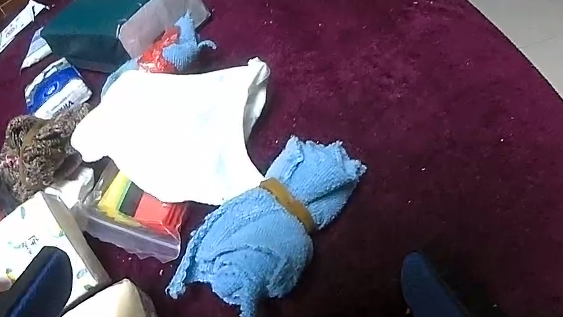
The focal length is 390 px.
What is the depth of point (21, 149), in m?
0.200
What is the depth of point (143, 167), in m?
0.173
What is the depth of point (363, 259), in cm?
14.0
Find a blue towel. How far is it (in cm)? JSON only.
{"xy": [251, 247], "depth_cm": 13.0}
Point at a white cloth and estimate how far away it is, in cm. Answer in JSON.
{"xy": [173, 132], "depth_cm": 17.6}
